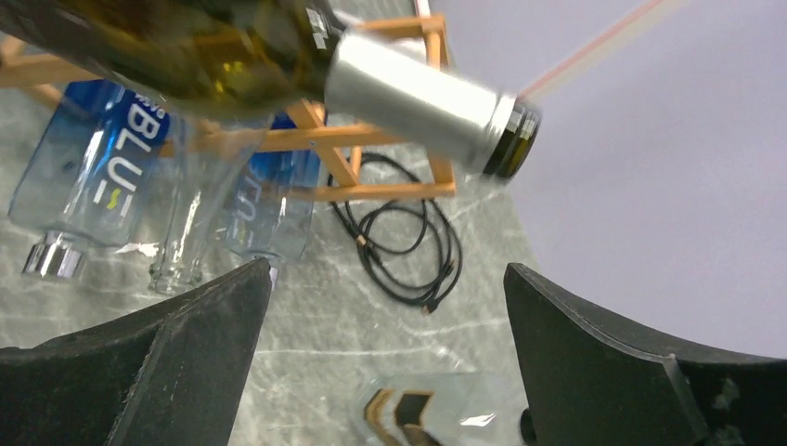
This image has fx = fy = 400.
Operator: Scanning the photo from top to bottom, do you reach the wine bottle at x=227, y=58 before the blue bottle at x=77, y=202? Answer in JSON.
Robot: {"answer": "yes"}
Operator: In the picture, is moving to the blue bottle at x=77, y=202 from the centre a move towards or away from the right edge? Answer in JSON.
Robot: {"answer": "away from"}
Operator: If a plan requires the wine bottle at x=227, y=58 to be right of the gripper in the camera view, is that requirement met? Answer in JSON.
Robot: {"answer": "no"}
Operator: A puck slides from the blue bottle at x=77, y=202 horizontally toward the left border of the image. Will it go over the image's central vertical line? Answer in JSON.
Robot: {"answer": "no"}
